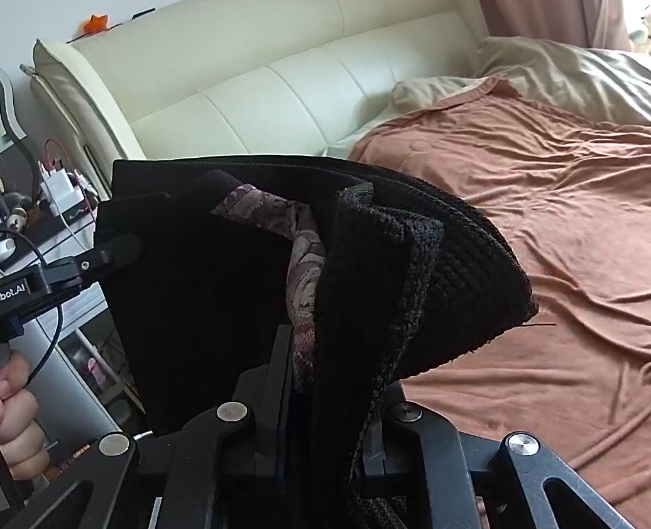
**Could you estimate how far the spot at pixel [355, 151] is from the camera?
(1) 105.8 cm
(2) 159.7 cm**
1

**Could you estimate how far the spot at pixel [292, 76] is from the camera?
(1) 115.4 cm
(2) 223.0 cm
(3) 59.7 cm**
1

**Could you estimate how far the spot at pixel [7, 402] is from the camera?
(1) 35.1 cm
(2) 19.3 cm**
2

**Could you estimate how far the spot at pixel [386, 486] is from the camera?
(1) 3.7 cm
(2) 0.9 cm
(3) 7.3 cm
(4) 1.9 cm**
3

